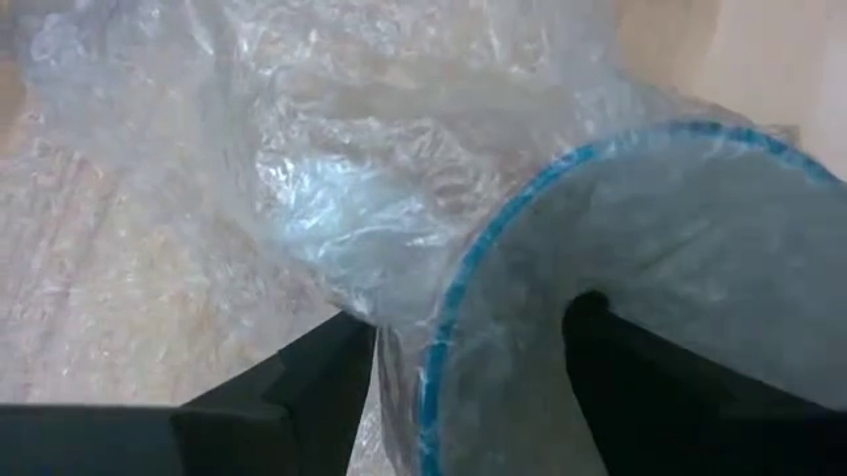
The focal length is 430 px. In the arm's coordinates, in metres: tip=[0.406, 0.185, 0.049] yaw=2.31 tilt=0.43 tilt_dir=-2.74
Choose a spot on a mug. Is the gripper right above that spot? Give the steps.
Mug: pixel (635, 291)
Spot straight below the gripper: (431, 295)
Gap right in the image ≈ 0.037 m
Gap up in the image ≈ 0.007 m
Image right, in the arm's axes = (cos(yaw), sin(yaw)) = (cos(2.31), sin(2.31)) = (-0.674, 0.739)
Image up, in the arm's axes = (-sin(yaw), cos(yaw)) = (-0.739, -0.674)
Move = gap right · image right + gap up · image up = 0.037 · (-0.674, 0.739) + 0.007 · (-0.739, -0.674) = (-0.030, 0.023) m
New position = tip + move = (0.406, 0.185) + (-0.030, 0.023) = (0.376, 0.208) m
Length of the move = √((-0.030)² + 0.023²) = 0.038 m
Lined up (within 0.02 m)? 0.038 ≥ 0.02, so no
